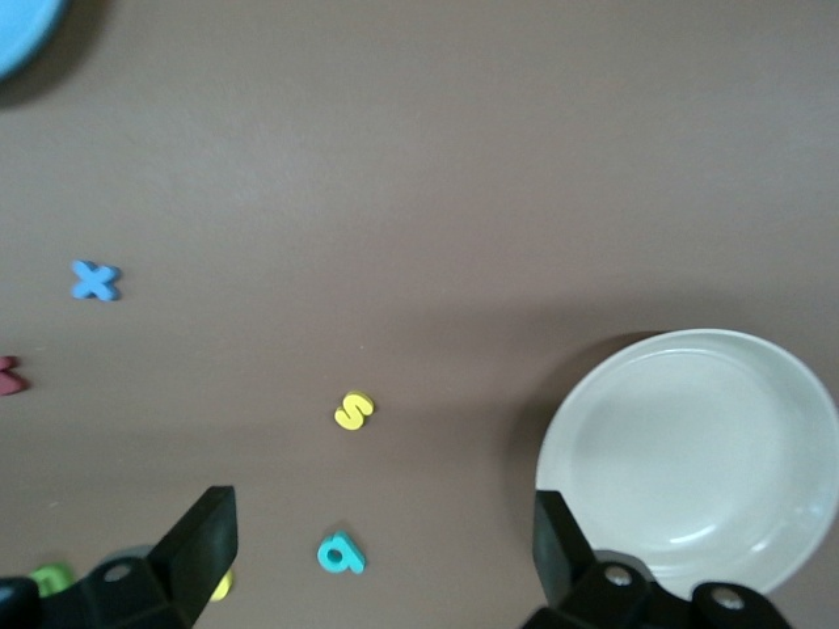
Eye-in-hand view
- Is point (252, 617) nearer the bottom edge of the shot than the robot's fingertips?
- Yes
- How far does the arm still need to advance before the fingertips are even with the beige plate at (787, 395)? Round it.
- Approximately 16 centimeters
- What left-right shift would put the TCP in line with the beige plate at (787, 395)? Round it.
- Right: 25 centimeters
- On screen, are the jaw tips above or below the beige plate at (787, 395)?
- Below
